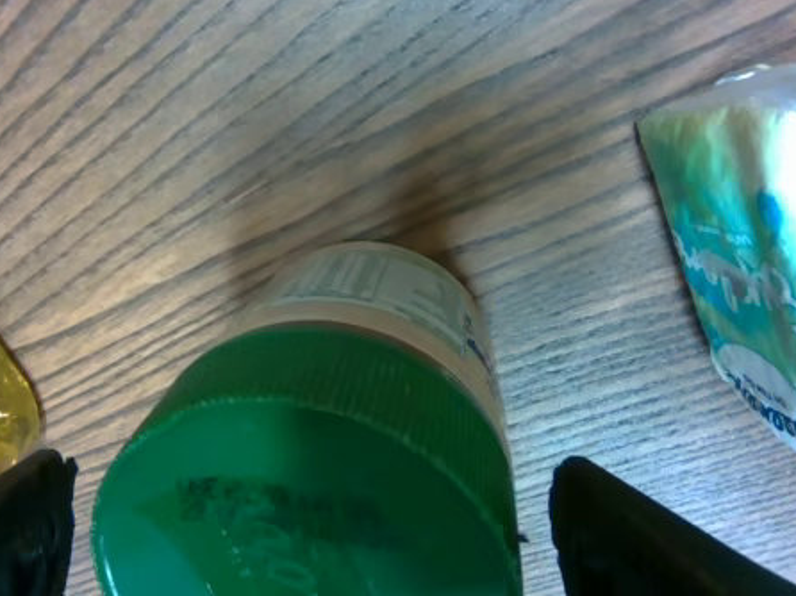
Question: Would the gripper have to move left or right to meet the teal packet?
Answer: Right.

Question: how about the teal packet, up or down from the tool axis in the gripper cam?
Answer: Up.

